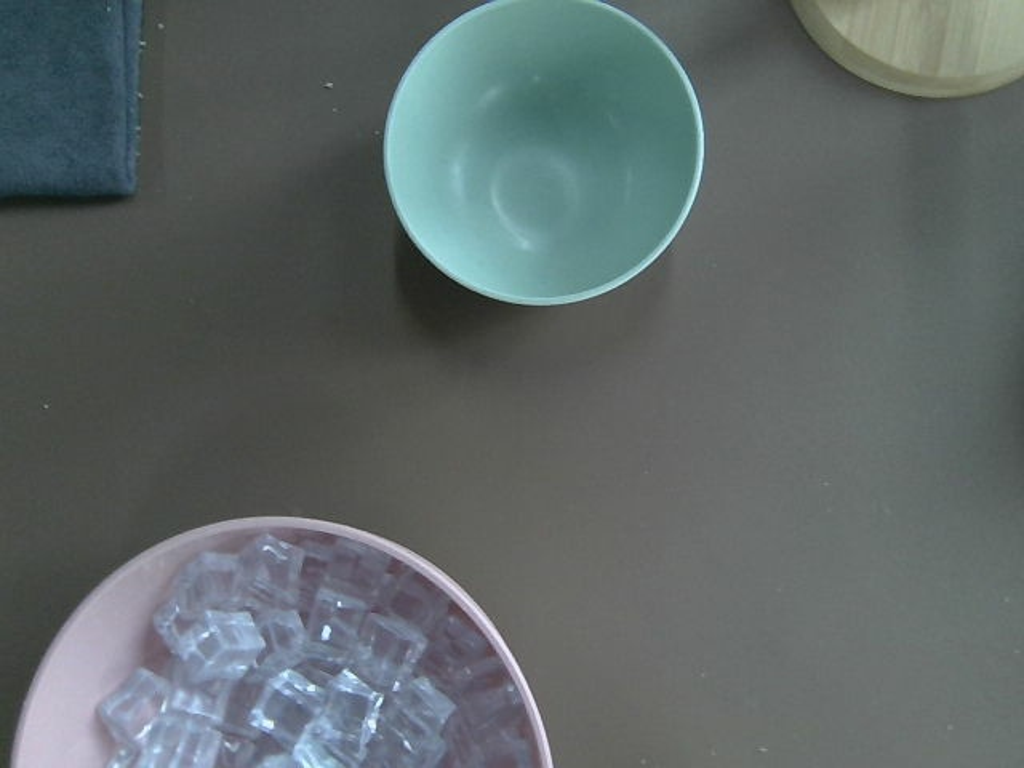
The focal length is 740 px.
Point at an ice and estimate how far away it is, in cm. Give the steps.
Pixel: (130, 711)
Opposite edges: (119, 687), (153, 721)
Apparent size = √((153 − 119)² + (721 − 687)²) = 48 px
Physical size ≈ 2.0 cm
Distance = focal length × physical size ÷ apparent size = 740 × 2.0 ÷ 48 = 30.8 cm
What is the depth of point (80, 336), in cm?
38.0
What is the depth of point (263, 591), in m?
0.304
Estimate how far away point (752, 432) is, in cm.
35.1
